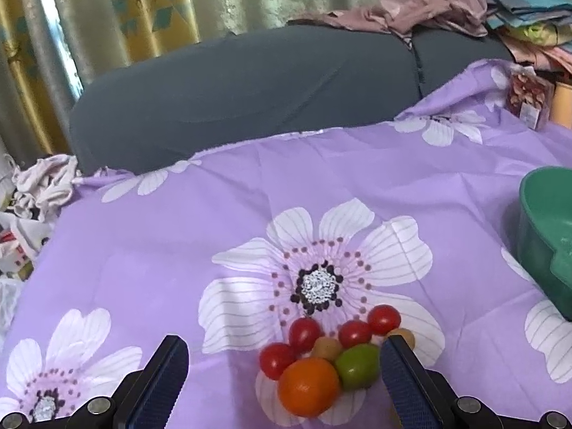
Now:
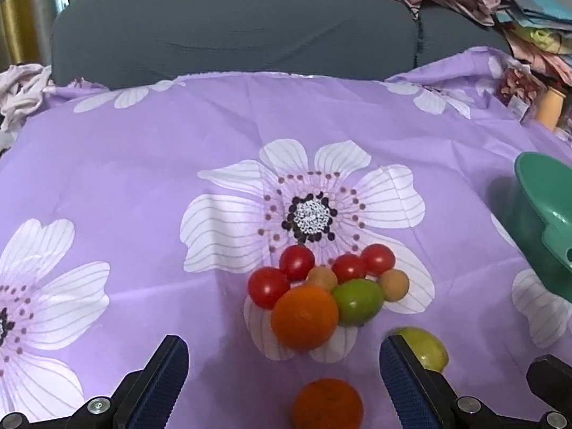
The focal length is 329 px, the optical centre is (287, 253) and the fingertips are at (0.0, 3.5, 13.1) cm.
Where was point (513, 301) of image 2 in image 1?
[527, 339]
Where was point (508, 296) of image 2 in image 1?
[521, 334]
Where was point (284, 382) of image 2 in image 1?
out of view
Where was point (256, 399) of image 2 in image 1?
out of view
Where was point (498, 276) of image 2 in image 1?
[510, 316]
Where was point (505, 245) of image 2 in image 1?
[516, 281]
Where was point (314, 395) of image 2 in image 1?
out of view
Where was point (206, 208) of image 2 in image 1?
[218, 293]
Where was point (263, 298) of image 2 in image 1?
[272, 371]
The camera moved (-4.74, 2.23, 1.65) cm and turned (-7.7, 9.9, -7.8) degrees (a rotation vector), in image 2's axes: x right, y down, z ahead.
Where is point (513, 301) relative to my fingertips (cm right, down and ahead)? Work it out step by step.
In image 1: (527, 339)
Lens distortion: large, but it mostly cancels out here
With the camera's turn undone = (527, 339) rotated by (7.7, -9.9, 7.8) degrees = (435, 311)
Parallax in x = 435 - 513 = -78 px
Pixels from centre = 435 - 287 = 148 px
Depth = (focal length * move right - pixels from centre * move ahead) / parallax = (329 * (-4.74) - 148 * 1.65) / (-78) = (-1559.46 - 244.2) / (-78) = -1803.66 / (-78) = 23.1 cm
Right of the camera: about 19.2 cm
Down from the camera: about 4.1 cm
From the fingertips = (right, down, depth) - fingertips = (19.2, 4.1, 23.1) - (0.0, 3.5, 13.1) = (19.2, 0.6, 10.0) cm
Between the fingers? no
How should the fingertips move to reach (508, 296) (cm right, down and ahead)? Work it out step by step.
In image 1: (521, 334)
Lens distortion: large, but it mostly cancels out here
With the camera's turn undone = (521, 334) rotated by (7.7, -9.9, 7.8) degrees = (431, 307)
Parallax in x = 431 - 508 = -77 px
Pixels from centre = 431 - 287 = 144 px
Depth = (focal length * move right - pixels from centre * move ahead) / parallax = (329 * (-4.74) - 144 * 1.65) / (-77) = (-1559.46 - 237.6) / (-77) = -1797.06 / (-77) = 23.3 cm
Right of the camera: about 18.8 cm
Down from the camera: about 3.7 cm
From the fingertips = (right, down, depth) - fingertips = (18.8, 3.7, 23.3) - (0.0, 3.5, 13.1) = (18.8, 0.2, 10.2) cm
Between the fingers? no
